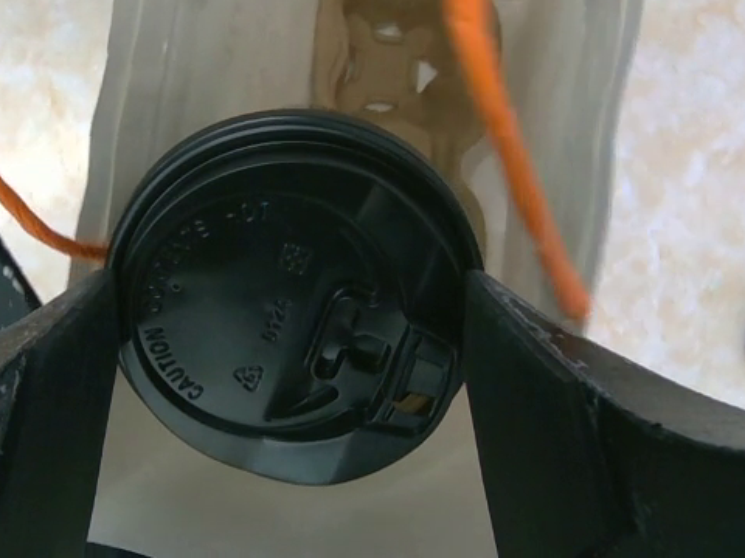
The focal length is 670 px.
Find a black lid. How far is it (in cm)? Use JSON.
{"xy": [295, 254], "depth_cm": 14.2}
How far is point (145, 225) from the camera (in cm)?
14.1
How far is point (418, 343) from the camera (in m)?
0.144
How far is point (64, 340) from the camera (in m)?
0.105
